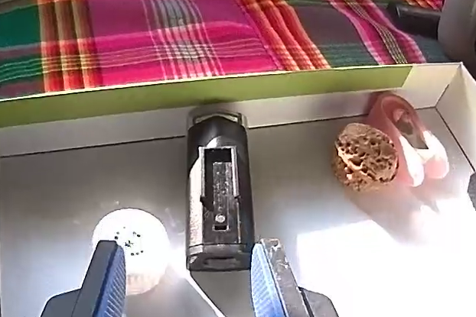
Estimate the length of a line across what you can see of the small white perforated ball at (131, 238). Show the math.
Real size ≈ 3.0 cm
Edge pixels: (114, 211), (159, 281)
Size in the image = √((159 - 114)² + (281 - 211)²) = 83 px
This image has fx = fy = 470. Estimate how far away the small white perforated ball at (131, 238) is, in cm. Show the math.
Depth = focal length × real size / size in the image = 470 × 3.0 / 83 = 17.0 cm
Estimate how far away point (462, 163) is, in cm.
22.1
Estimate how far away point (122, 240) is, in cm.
16.0
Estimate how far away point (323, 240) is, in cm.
18.8
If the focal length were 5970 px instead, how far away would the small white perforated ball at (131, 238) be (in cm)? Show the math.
Depth = focal length × real size / size in the image = 5970 × 3.0 / 83 = 215.8 cm
